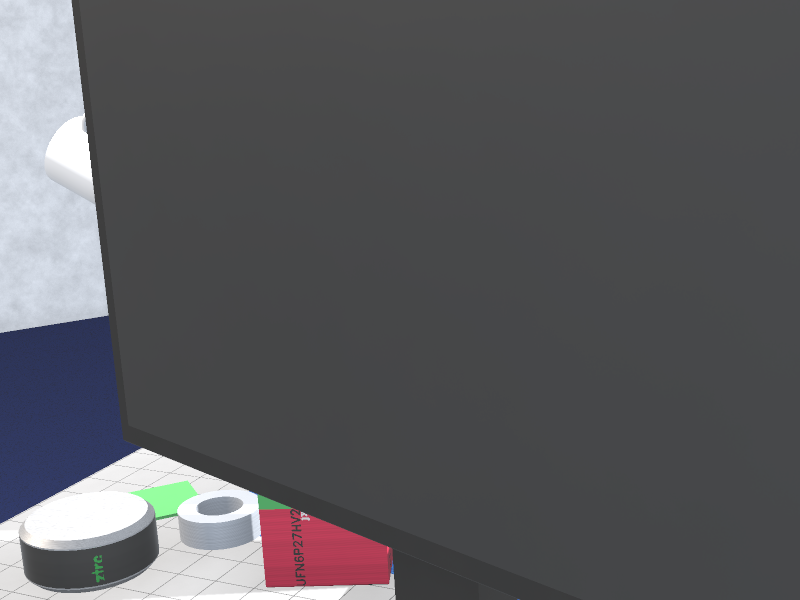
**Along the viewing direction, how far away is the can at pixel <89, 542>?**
744 millimeters

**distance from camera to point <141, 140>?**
641 millimeters

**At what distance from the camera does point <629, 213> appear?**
422 millimeters

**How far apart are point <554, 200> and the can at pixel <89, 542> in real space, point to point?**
428 millimeters

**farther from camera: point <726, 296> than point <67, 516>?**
nope

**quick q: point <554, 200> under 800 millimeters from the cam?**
yep

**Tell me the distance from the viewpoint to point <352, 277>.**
538 millimeters

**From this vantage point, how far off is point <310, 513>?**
599 millimeters

